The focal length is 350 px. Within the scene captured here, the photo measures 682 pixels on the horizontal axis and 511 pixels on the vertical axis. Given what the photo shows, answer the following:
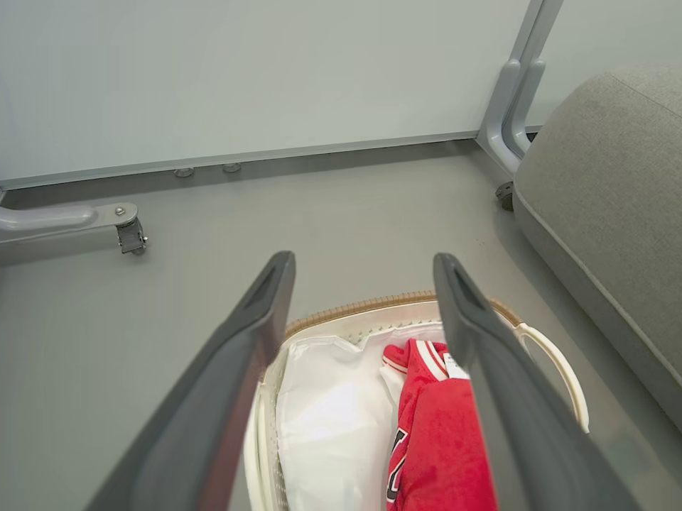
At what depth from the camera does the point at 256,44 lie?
518 millimetres

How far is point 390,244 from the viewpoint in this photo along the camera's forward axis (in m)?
0.633

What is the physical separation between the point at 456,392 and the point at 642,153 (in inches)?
13.82

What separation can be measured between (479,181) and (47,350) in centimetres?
82.7

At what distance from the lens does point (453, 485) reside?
11.66 inches

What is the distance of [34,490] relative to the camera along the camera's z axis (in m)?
0.378

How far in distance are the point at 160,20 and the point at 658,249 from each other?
0.695m

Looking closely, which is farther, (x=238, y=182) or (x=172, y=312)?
(x=238, y=182)

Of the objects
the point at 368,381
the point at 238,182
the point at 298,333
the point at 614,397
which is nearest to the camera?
the point at 298,333

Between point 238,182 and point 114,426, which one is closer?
point 114,426

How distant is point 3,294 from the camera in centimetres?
52.7

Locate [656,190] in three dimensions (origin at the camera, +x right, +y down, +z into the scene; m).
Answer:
(0.358, -0.073, 0.366)

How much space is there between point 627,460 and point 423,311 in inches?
13.40

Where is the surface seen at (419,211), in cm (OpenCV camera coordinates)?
(16.0, -8.9, 69.5)

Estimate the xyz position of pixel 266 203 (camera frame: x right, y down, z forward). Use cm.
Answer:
(-14.4, -10.3, 68.1)

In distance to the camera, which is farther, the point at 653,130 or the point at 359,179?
the point at 359,179

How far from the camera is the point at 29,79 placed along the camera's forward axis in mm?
468

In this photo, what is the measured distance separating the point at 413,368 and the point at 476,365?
1.063ft

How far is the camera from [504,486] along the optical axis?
0.061m

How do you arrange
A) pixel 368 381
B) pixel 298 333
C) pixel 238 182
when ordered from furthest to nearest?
1. pixel 238 182
2. pixel 368 381
3. pixel 298 333

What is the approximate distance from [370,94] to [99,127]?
45.8 cm

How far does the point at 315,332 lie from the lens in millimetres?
373

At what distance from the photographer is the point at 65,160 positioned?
22.45 inches
